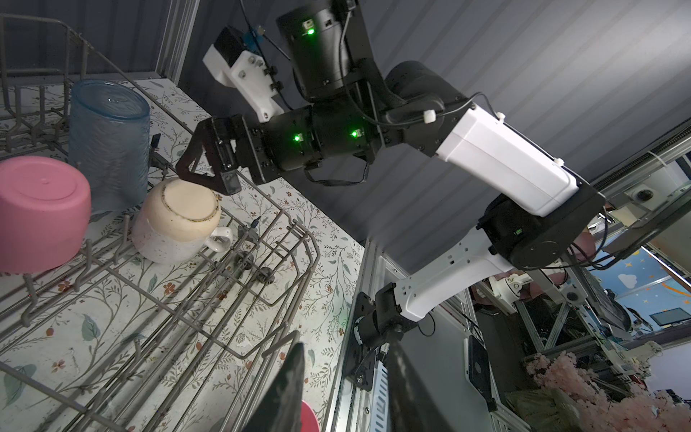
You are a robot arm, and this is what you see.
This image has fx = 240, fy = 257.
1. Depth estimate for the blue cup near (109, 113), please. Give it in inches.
10.4in.
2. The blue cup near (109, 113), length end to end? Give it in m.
0.155m.
